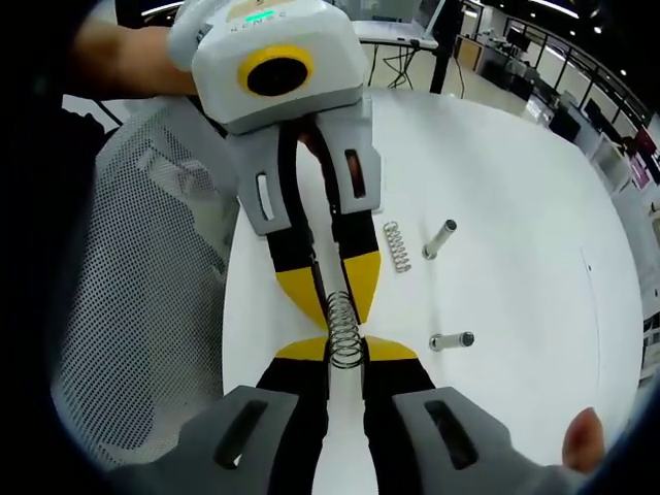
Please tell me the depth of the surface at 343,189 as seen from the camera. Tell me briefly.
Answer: Looks like 11.2 cm.
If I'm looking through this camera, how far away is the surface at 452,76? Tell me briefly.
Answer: That's 244.8 cm.
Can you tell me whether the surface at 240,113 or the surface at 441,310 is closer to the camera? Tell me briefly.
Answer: The nearer one is the surface at 240,113.
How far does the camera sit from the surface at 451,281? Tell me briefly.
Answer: It's about 20.4 cm away.
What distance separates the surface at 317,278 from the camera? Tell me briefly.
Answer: Maybe 12.1 cm.
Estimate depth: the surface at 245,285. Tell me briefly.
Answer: Its depth is about 20.8 cm.
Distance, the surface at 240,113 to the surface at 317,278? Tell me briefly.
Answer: They're about 9.3 cm apart.
